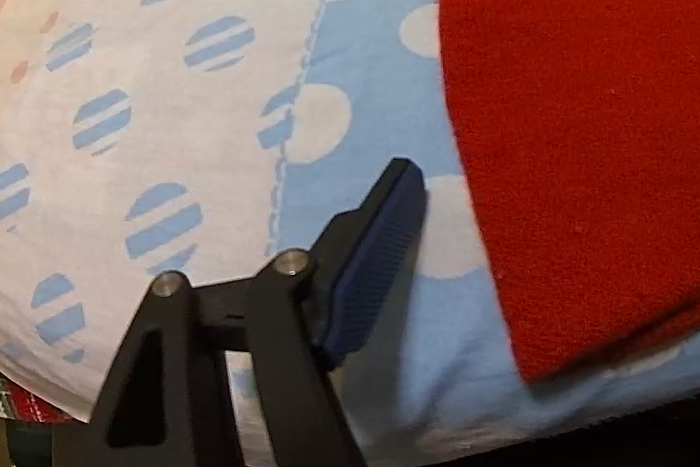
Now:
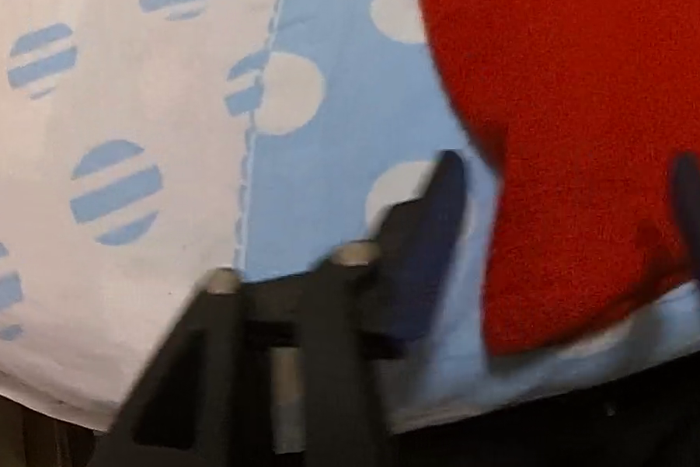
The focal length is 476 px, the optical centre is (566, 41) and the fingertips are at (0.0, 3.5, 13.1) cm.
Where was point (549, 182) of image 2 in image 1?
[589, 183]
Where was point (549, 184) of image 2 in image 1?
[590, 186]
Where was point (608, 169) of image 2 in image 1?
[659, 163]
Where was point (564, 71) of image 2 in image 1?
[602, 62]
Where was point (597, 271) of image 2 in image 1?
[645, 280]
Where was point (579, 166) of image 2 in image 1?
[624, 163]
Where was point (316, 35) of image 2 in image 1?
[346, 64]
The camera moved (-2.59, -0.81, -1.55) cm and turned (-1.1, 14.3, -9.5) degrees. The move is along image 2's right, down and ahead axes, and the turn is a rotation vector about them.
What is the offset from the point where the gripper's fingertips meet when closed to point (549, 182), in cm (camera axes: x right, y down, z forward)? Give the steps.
Same point in image 1: (589, 183)
Lens distortion: small
Corrected for the turn = (589, 183) rotated by (1.1, -14.3, 9.5) degrees = (446, 168)
Parallax in x = 446 - 549 = -103 px
Pixels from centre = 446 - 566 = -120 px
Depth = (focal length * move right - pixels from centre * move ahead) / parallax = (476 * (-2.59) - (-120) * (-1.55)) / (-103) = (-1232.84 - 186) / (-103) = -1418.84 / (-103) = 13.8 cm
Right of the camera = (x - centre x) * depth / focal length = (549 - 566) * 13.8 / 476 = -0.5 cm
Down from the camera = (y - centre y) * depth / focal length = (182 - 41) * 13.8 / 476 = 4.1 cm
Offset = (right, down, depth) - fingertips = (-0.5, 4.1, 13.8) - (0.0, 3.5, 13.1) = (-0.5, 0.6, 0.7) cm
Between the fingers? maybe
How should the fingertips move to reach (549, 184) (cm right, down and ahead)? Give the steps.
Same point in image 1: (590, 186)
Lens distortion: small
Corrected for the turn = (590, 186) rotated by (1.1, -14.3, 9.5) degrees = (446, 172)
Parallax in x = 446 - 549 = -103 px
Pixels from centre = 446 - 566 = -120 px
Depth = (focal length * move right - pixels from centre * move ahead) / parallax = (476 * (-2.59) - (-120) * (-1.55)) / (-103) = (-1232.84 - 186) / (-103) = -1418.84 / (-103) = 13.8 cm
Right of the camera ~ -0.5 cm
Down from the camera ~ 4.3 cm
Offset = (right, down, depth) - fingertips = (-0.5, 4.3, 13.8) - (0.0, 3.5, 13.1) = (-0.5, 0.8, 0.7) cm
Between the fingers? maybe
